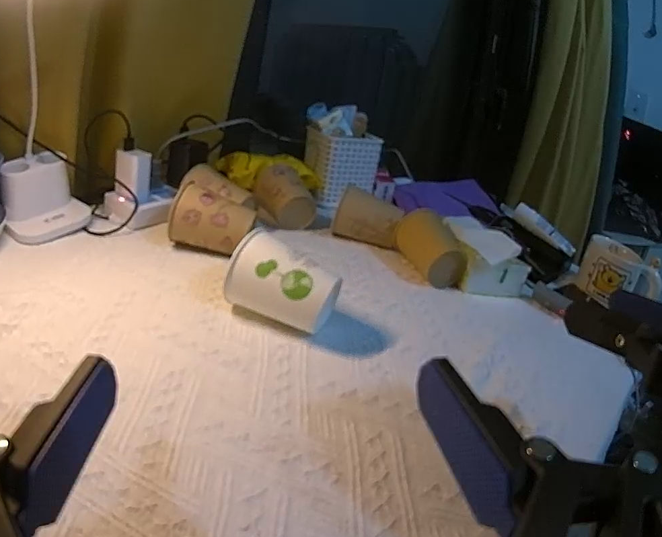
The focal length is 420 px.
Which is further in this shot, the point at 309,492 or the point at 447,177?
the point at 447,177

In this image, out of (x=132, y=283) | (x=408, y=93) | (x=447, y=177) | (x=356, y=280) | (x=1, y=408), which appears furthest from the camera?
(x=447, y=177)

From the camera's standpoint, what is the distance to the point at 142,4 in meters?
0.386

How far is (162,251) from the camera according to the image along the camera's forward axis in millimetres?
417

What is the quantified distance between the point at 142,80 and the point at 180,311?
318mm

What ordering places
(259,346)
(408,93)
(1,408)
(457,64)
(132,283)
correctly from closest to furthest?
1. (1,408)
2. (259,346)
3. (132,283)
4. (408,93)
5. (457,64)

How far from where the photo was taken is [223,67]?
51.6 centimetres

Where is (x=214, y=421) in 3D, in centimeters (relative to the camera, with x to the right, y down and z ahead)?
(-7.0, 9.7, 23.9)

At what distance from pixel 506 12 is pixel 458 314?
41.69 inches

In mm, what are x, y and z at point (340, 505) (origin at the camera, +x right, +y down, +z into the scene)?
(10, 133, 205)

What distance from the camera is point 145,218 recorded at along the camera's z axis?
45.5cm

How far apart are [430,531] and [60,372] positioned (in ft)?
0.838

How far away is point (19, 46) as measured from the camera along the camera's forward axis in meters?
0.300

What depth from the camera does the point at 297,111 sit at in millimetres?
714

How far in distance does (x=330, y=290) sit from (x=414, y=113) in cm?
88.9

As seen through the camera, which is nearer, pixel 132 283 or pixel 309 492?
pixel 309 492

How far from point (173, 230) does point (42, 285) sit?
6.00 inches

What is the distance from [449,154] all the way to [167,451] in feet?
4.068

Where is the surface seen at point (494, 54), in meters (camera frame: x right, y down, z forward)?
(0.509, -0.615, 1.033)

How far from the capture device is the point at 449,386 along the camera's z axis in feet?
0.341

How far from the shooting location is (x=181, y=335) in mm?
305

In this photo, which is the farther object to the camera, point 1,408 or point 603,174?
point 603,174

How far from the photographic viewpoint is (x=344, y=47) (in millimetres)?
744
